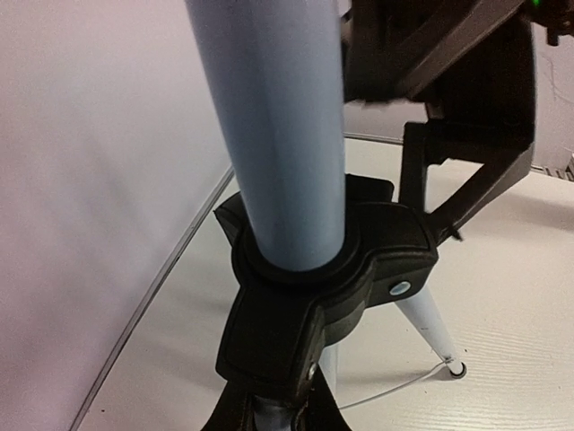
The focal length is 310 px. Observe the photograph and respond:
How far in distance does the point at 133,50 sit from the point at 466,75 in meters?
0.381

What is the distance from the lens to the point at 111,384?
0.319 meters

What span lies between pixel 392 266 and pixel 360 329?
29.8 cm

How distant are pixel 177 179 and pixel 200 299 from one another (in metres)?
0.191

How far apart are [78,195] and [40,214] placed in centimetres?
5.4

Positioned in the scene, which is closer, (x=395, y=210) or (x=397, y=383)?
(x=395, y=210)

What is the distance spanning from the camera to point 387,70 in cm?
6.1

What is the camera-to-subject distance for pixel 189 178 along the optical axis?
19.48 inches

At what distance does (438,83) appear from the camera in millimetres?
121

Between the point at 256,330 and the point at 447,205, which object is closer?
the point at 256,330

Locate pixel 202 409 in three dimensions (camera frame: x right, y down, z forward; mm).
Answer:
(-88, 229, 294)

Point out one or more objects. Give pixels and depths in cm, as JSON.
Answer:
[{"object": "black leg hub", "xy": [323, 279], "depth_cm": 7.0}]

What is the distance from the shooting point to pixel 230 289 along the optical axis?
0.408m

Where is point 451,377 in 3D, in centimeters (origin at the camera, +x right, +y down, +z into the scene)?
(19.6, 19.0, 27.2)

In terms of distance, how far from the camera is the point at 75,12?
23.5cm

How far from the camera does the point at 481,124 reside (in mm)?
118

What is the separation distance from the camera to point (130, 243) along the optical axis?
38.9 centimetres

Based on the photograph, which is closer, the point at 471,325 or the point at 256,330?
the point at 256,330
